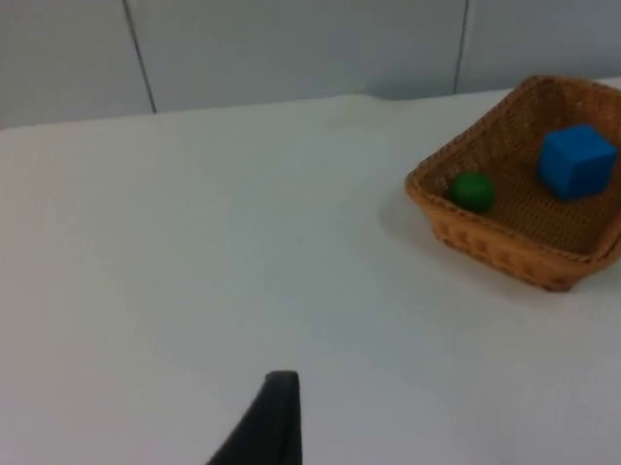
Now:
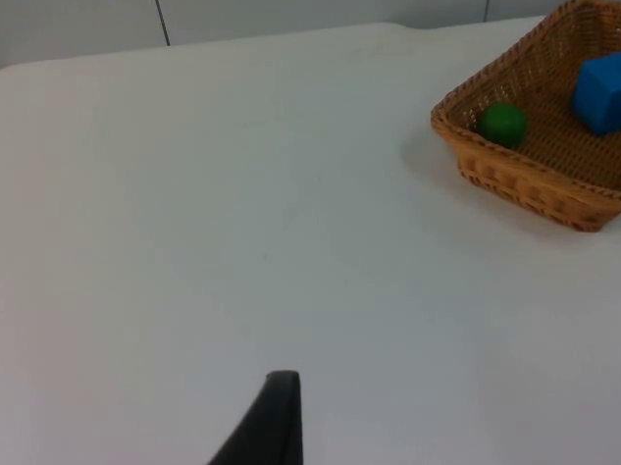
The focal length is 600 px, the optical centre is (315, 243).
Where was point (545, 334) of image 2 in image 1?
[520, 394]
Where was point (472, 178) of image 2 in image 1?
[446, 240]
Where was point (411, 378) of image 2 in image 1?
[391, 439]
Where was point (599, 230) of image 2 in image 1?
[569, 290]
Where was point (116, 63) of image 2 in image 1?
[101, 129]
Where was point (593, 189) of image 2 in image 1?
[559, 254]
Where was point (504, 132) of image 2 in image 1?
[475, 199]
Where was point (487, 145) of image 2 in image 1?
[458, 211]
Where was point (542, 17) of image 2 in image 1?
[507, 91]
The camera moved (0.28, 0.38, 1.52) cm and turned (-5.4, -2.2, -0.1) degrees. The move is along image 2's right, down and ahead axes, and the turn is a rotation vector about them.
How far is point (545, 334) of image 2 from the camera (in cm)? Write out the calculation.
In image 1: (520, 394)
Lens distortion: small
Corrected for the turn = (520, 394) rotated by (5.4, 2.2, 0.1) degrees = (542, 337)
Disparity in x = 542 - 545 = -3 px, too small to triangulate
Estimated depth ~ 45.2 cm
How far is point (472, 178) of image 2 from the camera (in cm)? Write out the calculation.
In image 1: (446, 240)
Lens distortion: small
Corrected for the turn = (446, 240) rotated by (5.4, 2.2, 0.1) degrees = (471, 183)
Disparity in y = 183 - 178 = 5 px, too small to triangulate
Estimated depth ~ 54.0 cm
